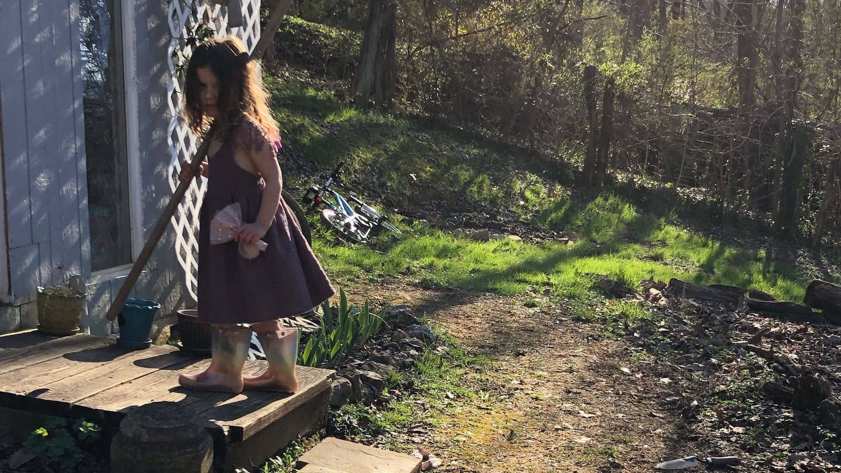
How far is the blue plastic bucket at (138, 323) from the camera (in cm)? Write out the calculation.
Opposite edges: (132, 297), (132, 349)
Actual size ≈ 25.5 cm
Size in pixels = 349 − 297 = 52 px
Focal length ≈ 1070 px
Depth = focal length × actual size / size in pixels = 1070 × 25.5 / 52 = 524.7 cm
